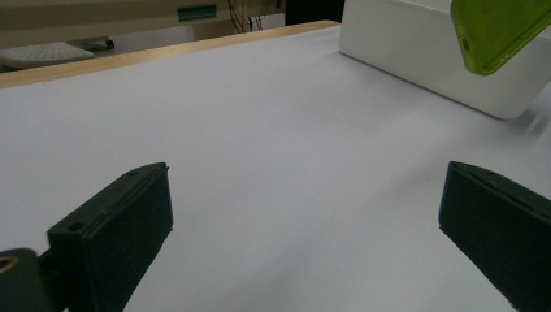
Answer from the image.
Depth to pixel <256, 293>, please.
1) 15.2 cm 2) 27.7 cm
1)
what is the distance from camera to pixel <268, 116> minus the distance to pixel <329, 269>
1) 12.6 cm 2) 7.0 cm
1)
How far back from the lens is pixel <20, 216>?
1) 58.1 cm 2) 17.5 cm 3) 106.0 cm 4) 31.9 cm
2)
